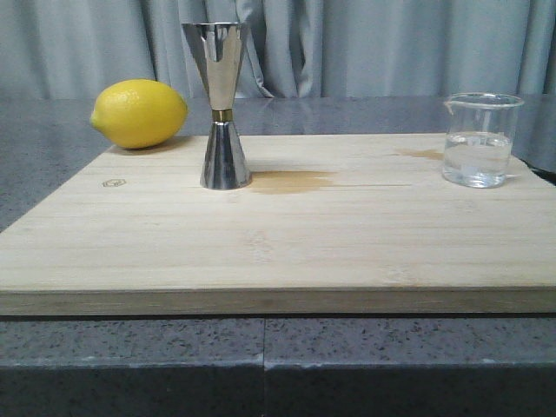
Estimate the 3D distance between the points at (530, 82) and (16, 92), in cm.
90.5
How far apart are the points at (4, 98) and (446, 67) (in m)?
0.798
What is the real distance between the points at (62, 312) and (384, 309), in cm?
15.6
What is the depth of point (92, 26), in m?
0.713
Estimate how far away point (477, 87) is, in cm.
75.6
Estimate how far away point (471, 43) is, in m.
0.744
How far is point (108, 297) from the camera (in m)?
0.205
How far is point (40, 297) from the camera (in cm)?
20.4
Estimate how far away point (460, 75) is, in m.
0.766
